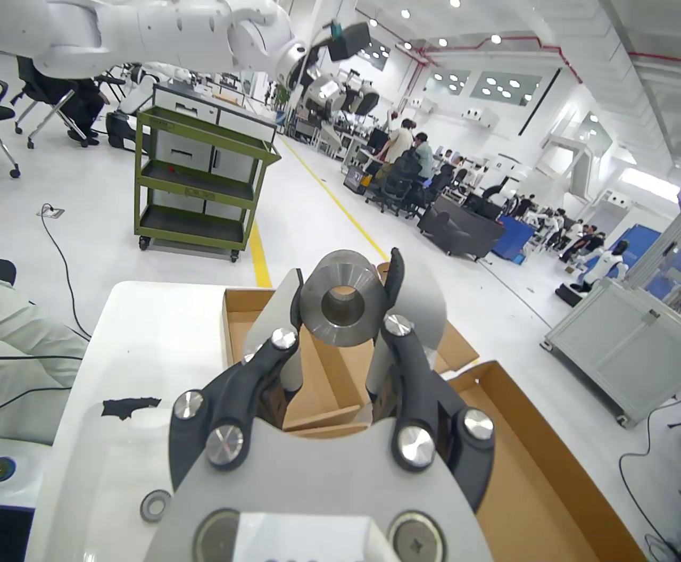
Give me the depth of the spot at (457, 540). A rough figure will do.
About 4 cm from the camera.
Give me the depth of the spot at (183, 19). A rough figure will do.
About 35 cm from the camera.
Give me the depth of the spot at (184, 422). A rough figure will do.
About 7 cm from the camera.
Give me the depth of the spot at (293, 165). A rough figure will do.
About 408 cm from the camera.
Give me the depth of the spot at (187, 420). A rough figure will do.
About 7 cm from the camera.
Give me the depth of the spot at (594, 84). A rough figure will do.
About 398 cm from the camera.
